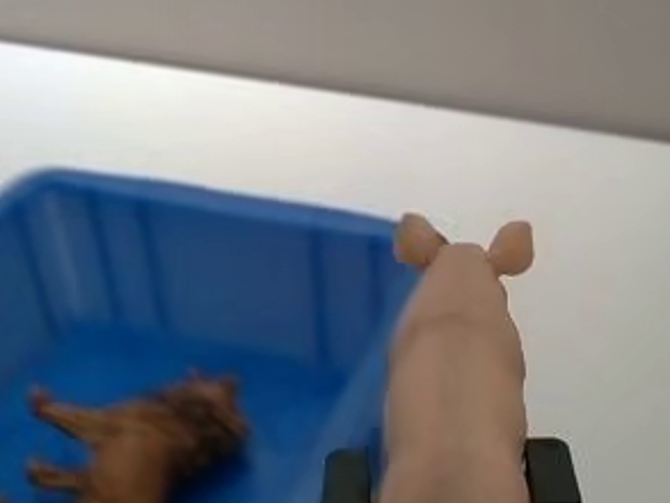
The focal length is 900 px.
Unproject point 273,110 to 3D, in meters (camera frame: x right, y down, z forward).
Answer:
(-0.037, -0.088, 0.570)

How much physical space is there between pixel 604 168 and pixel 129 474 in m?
0.324

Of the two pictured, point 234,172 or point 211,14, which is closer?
point 234,172

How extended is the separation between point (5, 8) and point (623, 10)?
432mm

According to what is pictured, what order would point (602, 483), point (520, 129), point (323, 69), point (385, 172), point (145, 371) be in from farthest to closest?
point (323, 69)
point (520, 129)
point (385, 172)
point (145, 371)
point (602, 483)

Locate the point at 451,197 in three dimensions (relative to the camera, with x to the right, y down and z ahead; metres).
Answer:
(0.064, -0.029, 0.484)

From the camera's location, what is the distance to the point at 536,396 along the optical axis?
1.172 ft

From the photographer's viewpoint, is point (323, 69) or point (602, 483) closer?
point (602, 483)

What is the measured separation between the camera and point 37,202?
370 millimetres

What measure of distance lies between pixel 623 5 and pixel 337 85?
0.632ft

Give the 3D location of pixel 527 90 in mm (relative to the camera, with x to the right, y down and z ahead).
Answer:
(120, -100, 551)

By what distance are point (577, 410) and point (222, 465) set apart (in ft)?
0.451

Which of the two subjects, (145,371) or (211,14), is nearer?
(145,371)

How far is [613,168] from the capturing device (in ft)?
1.643

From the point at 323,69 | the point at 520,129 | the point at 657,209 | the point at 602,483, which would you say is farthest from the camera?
the point at 323,69

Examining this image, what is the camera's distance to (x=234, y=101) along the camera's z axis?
1.914 feet

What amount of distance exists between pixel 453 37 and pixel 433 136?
0.065m

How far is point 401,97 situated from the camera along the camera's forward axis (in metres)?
0.586

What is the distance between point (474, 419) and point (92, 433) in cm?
18.9

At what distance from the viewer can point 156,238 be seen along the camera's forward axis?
36.7 cm

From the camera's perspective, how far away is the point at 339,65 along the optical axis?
590 millimetres

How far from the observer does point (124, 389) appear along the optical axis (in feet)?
1.208

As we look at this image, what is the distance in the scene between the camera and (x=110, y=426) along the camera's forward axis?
1.023 feet
